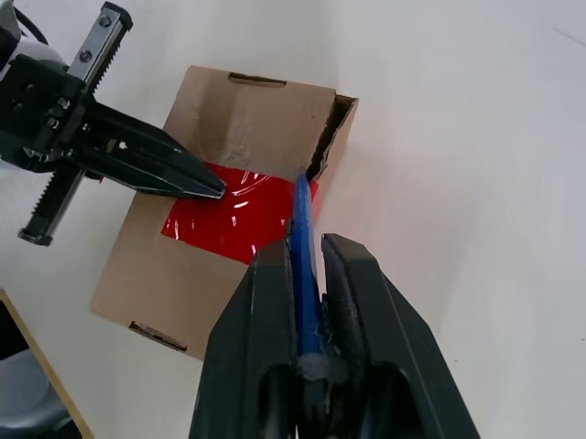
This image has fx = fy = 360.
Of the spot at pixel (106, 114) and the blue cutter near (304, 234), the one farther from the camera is the spot at pixel (106, 114).
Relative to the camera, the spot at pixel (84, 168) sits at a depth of 16.4 centimetres.
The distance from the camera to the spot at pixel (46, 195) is 16.6 centimetres.
